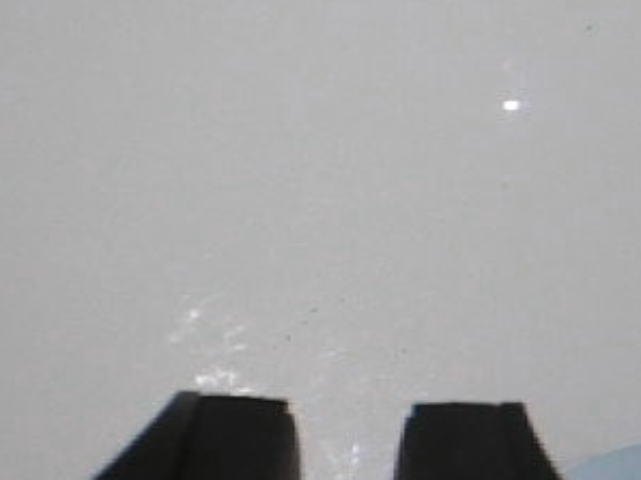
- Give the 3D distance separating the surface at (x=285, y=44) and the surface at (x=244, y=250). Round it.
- Roughly 17 centimeters.
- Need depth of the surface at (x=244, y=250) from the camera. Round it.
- Roughly 47 centimeters.
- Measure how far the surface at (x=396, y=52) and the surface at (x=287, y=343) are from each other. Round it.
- Roughly 22 centimeters.
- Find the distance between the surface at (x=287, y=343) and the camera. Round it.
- Roughly 43 centimeters.
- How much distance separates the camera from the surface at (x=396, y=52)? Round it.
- Roughly 58 centimeters.
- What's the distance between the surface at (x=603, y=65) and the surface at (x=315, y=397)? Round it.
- Roughly 27 centimeters.
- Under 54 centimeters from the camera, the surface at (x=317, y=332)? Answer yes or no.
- Yes.
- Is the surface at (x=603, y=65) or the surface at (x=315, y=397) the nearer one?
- The surface at (x=315, y=397).
